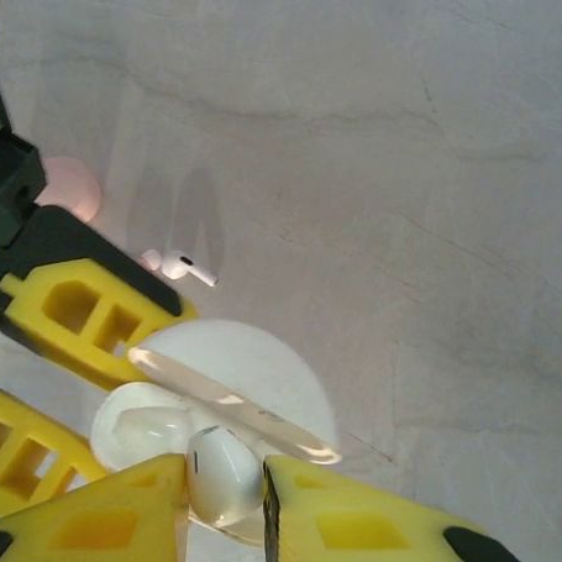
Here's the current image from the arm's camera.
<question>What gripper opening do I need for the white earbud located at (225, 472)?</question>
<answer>Approximately 13 mm.</answer>
